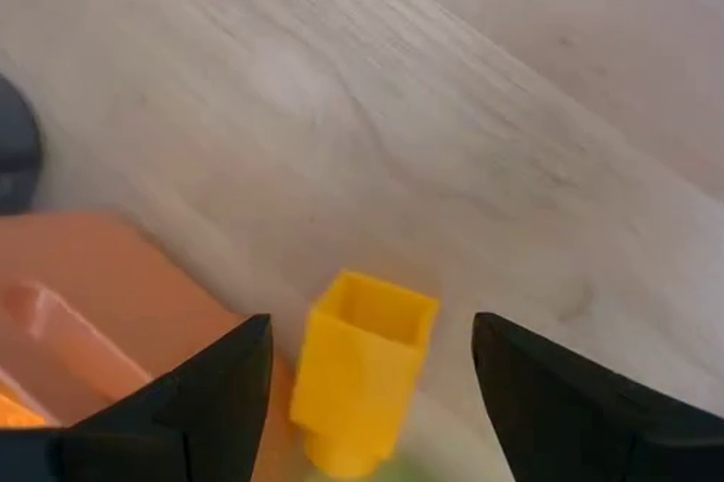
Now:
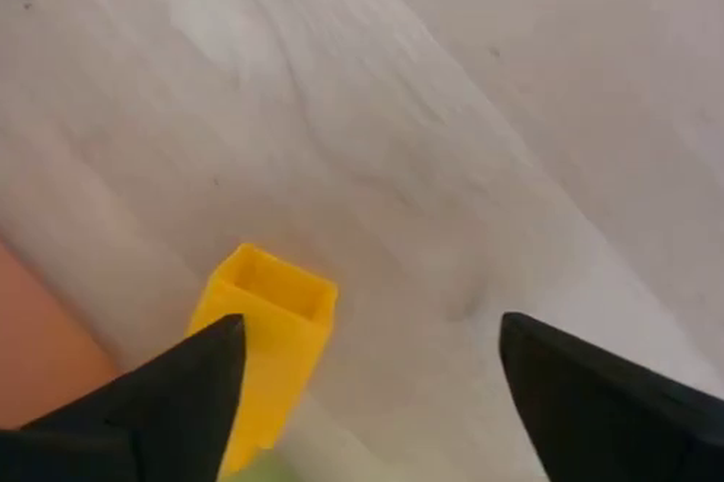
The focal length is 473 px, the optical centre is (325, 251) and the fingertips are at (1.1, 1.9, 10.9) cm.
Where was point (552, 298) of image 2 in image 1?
[672, 293]
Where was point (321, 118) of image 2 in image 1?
[396, 145]
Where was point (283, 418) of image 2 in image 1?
[395, 429]
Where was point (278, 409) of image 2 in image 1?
[389, 422]
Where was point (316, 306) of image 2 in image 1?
[417, 323]
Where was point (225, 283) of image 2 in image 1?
[324, 315]
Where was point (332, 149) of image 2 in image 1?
[412, 172]
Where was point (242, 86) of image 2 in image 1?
[318, 129]
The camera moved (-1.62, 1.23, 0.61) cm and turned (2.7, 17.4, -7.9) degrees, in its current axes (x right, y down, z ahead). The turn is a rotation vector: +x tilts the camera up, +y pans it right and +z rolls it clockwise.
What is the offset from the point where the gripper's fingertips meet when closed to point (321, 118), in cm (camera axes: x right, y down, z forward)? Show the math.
Match in image 1: (396, 145)
Lens distortion: small
With the camera's turn undone = (396, 145) rotated by (-2.7, -17.4, 7.9) degrees = (264, 169)
Disparity in x = 264 - 321 = -57 px
Pixels from centre = 264 - 325 = -61 px
Depth = (focal length * move right - pixels from centre * move ahead) / disparity = (473 * (-1.62) - (-61) * 0.61) / (-57) = (-766.26 - (-37.21)) / (-57) = -729.05 / (-57) = 12.8 cm
Right of the camera = (x - centre x) * depth / focal length = (321 - 325) * 12.8 / 473 = -0.1 cm
Down from the camera = (y - centre y) * depth / focal length = (118 - 251) * 12.8 / 473 = -3.6 cm
From the fingertips = (right, down, depth) - fingertips = (-0.1, -3.6, 12.8) - (1.1, 1.9, 10.9) = (-1.2, -5.5, 1.9) cm
Between the fingers? no
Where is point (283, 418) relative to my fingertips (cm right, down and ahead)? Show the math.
Match in image 1: (395, 429)
Lens distortion: small
With the camera's turn undone = (395, 429) rotated by (-2.7, -17.4, 7.9) degrees = (223, 455)
Disparity in x = 223 - 283 = -60 px
Pixels from centre = 223 - 325 = -102 px
Depth = (focal length * move right - pixels from centre * move ahead) / disparity = (473 * (-1.62) - (-102) * 0.61) / (-60) = (-766.26 - (-62.22)) / (-60) = -704.04 / (-60) = 11.7 cm
Right of the camera = (x - centre x) * depth / focal length = (283 - 325) * 11.7 / 473 = -1.0 cm
Down from the camera = (y - centre y) * depth / focal length = (418 - 251) * 11.7 / 473 = 4.1 cm
From the fingertips = (right, down, depth) - fingertips = (-1.0, 4.1, 11.7) - (1.1, 1.9, 10.9) = (-2.1, 2.2, 0.8) cm
Between the fingers? no
